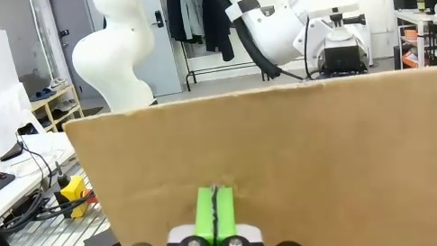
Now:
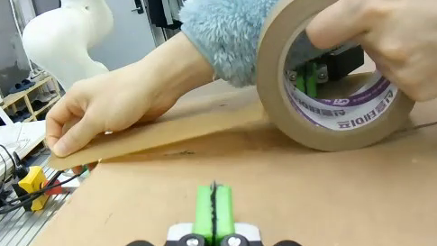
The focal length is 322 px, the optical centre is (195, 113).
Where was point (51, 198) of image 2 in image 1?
[90, 206]
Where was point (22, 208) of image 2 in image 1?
[61, 215]
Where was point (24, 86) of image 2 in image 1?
[45, 95]
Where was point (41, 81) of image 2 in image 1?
[62, 90]
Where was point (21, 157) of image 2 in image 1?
[57, 166]
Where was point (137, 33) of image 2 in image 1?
[156, 46]
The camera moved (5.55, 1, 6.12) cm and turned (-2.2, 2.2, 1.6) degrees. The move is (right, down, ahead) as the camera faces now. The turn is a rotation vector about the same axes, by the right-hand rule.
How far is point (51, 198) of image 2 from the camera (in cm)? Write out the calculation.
Same point in image 1: (90, 206)
Lens distortion: too large to triangulate
Depth ≈ 69.5 cm
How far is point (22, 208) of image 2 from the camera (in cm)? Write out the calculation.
Same point in image 1: (61, 215)
Lens distortion: too large to triangulate
Depth ≈ 68.3 cm
